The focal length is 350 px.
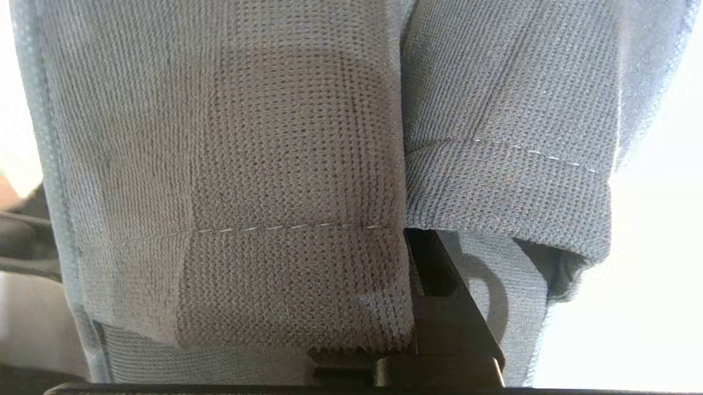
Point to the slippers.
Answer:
(308, 164)

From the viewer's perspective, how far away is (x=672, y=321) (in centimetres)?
55.3

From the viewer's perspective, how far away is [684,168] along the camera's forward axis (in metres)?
0.469

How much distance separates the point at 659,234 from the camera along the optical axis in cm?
50.4

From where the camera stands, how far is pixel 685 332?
0.560 m

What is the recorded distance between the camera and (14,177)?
48.8cm

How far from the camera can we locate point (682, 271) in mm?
523

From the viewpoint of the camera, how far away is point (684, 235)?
0.504 metres

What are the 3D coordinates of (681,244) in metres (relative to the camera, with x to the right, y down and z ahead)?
(0.477, 0.071, 0.509)

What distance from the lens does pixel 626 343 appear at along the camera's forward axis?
547 mm
